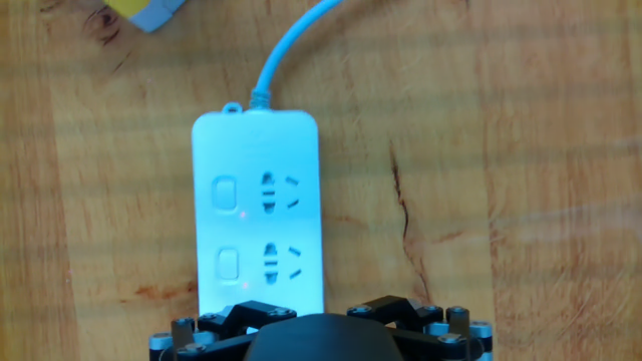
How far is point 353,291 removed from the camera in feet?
0.988

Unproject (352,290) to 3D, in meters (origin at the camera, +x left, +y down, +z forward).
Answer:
(-0.018, 0.069, 0.301)

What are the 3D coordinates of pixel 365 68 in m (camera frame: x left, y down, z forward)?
(-0.026, -0.077, 0.295)

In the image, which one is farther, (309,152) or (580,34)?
(580,34)

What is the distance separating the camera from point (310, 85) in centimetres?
29.5

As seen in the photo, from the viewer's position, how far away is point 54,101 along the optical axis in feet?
0.965

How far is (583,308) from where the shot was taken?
303mm

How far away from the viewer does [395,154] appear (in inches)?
11.71

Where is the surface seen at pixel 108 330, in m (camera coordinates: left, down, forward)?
(0.143, 0.095, 0.301)

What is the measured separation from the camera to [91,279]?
0.299 m

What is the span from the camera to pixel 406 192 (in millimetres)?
299

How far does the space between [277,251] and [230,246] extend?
0.091 feet

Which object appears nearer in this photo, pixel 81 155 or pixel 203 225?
pixel 203 225

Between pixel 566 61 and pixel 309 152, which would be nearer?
pixel 309 152

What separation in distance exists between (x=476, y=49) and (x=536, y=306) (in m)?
0.174

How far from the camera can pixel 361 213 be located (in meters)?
0.299

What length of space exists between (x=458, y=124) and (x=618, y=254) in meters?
0.137

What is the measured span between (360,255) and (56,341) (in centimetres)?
20.9

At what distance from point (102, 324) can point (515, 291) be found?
274 millimetres

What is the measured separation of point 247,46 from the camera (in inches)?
11.58

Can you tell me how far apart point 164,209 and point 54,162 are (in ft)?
0.251
